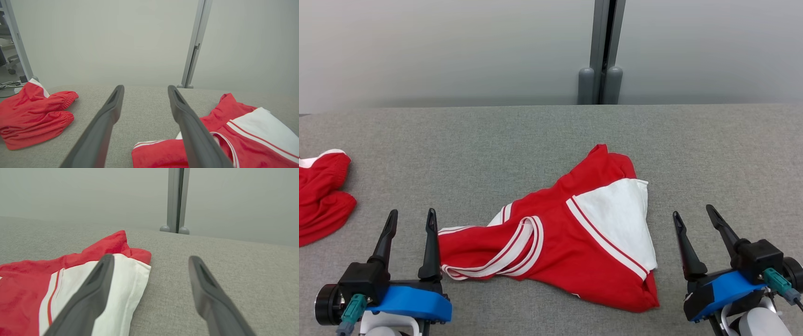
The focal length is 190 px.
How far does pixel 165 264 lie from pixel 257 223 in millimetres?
457

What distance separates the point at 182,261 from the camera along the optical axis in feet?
0.98

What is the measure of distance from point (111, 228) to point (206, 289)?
37.1 centimetres

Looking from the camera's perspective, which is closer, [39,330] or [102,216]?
[39,330]

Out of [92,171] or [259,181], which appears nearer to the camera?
[259,181]

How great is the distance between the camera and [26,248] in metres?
0.34

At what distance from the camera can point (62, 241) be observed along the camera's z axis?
1.191 ft

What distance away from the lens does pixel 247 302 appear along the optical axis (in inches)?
8.91

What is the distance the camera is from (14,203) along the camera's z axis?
2.740 feet

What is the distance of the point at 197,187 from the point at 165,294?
1.506 ft

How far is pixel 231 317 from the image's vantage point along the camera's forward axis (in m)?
0.07

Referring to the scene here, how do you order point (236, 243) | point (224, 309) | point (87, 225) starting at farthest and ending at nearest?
point (87, 225), point (236, 243), point (224, 309)

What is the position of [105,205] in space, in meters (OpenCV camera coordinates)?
(-0.164, -0.177, 0.714)

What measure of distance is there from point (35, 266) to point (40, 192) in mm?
637

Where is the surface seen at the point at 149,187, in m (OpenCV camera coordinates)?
(0.000, -0.216, 0.633)

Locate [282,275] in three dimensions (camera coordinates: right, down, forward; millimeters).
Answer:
(192, 34, 269)

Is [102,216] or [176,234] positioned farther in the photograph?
[102,216]

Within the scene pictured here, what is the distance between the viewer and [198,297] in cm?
8.8

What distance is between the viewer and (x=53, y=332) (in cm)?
6.2

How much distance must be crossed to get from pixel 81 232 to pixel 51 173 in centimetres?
45.9

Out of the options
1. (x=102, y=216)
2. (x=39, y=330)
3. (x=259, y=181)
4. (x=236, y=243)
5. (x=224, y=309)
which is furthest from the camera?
(x=102, y=216)

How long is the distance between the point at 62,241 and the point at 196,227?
17.95 inches

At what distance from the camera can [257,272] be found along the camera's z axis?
275mm
